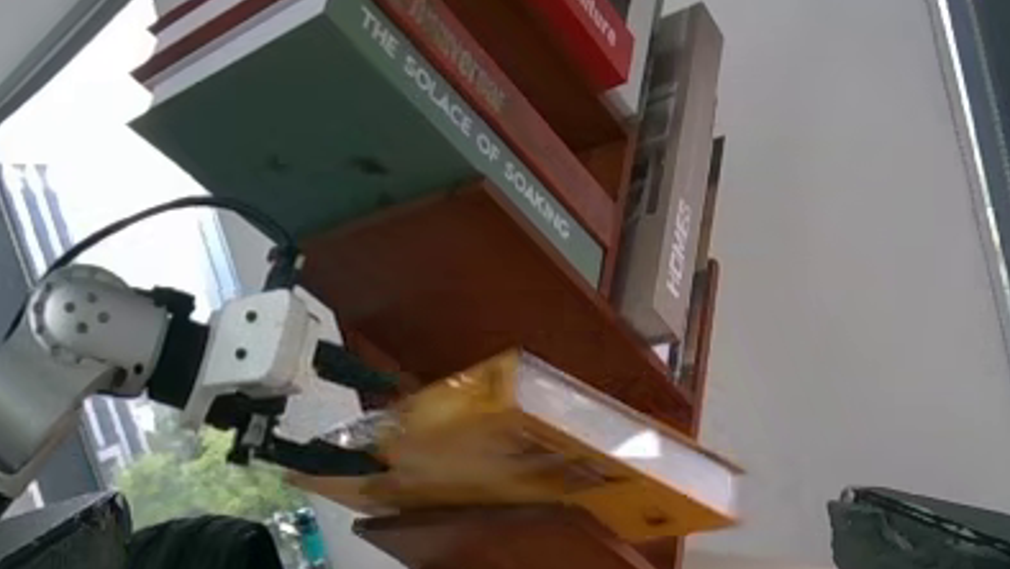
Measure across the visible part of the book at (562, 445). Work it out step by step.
True size ~ 20.2 cm
Edge pixels: (353, 423), (728, 463)
Size in the image = sqrt((728 - 353)**2 + (463 - 423)**2) = 377 px
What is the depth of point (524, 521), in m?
0.551
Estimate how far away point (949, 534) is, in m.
0.080
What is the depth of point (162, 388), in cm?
51.5
